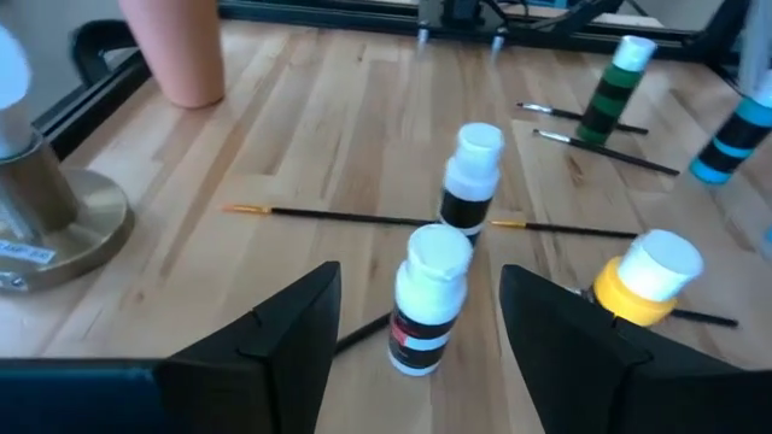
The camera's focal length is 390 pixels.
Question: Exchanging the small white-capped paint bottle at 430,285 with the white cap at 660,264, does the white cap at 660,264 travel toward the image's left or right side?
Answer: left

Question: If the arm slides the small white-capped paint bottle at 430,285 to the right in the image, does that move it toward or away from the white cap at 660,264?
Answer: toward

